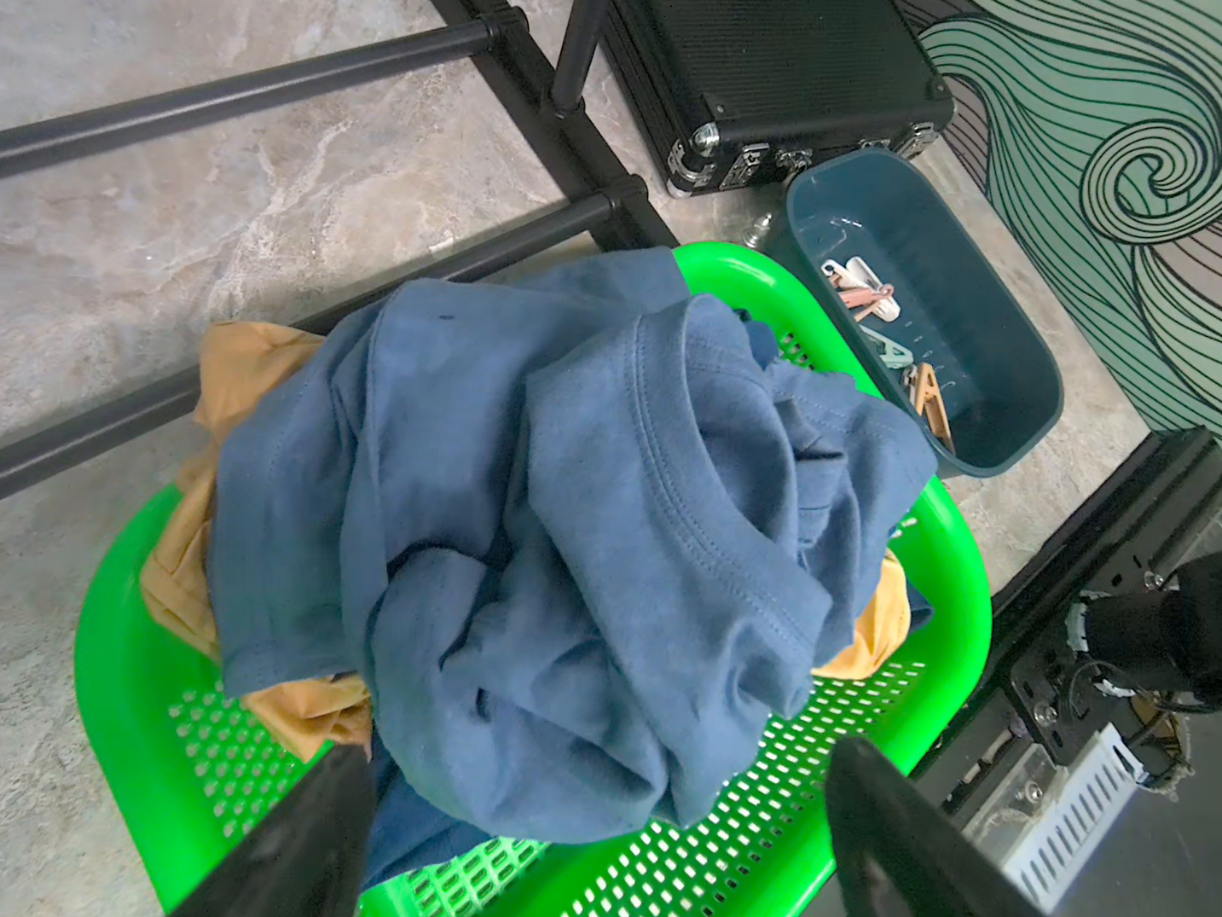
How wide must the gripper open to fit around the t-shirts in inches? 8.2 inches
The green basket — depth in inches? 8.0 inches
